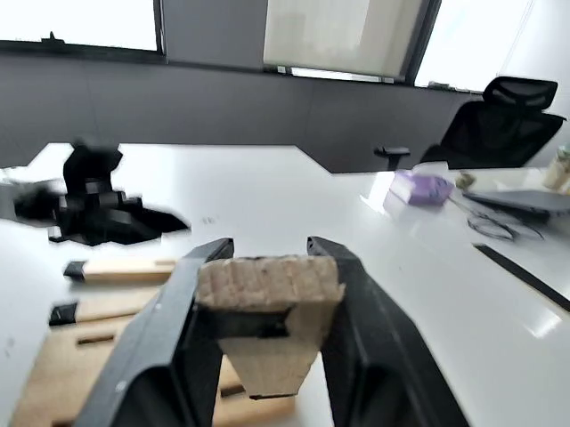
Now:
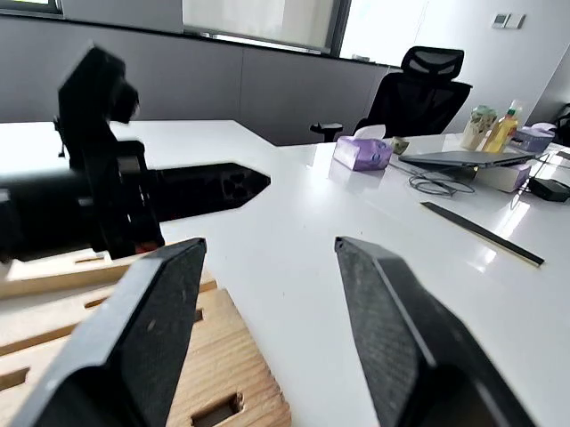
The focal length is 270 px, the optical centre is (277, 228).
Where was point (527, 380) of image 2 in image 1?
out of view
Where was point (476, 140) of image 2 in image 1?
[561, 180]
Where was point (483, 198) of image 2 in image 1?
[553, 247]
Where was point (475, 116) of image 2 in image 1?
[561, 156]
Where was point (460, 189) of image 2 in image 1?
[525, 234]
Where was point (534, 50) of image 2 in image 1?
out of view
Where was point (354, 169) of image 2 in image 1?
[410, 203]
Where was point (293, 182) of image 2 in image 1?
[343, 212]
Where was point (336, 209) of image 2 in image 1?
[379, 243]
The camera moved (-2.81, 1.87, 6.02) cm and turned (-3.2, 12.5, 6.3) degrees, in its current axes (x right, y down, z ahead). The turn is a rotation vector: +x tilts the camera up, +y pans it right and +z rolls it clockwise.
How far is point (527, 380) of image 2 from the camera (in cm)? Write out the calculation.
In image 1: out of view, so can't triangulate
Depth ≈ 26.8 cm
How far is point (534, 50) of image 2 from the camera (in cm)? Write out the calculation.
In image 1: out of view, so can't triangulate
Depth ≈ 154.3 cm
